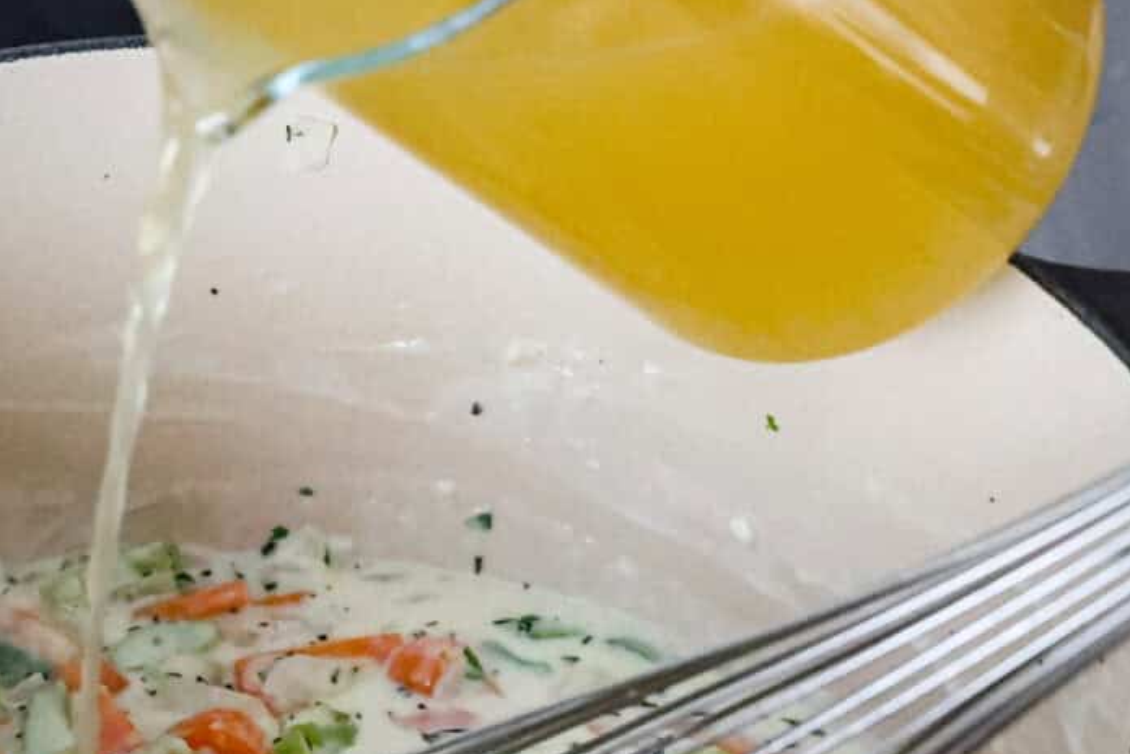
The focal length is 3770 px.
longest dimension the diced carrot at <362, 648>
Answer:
3.4 centimetres.
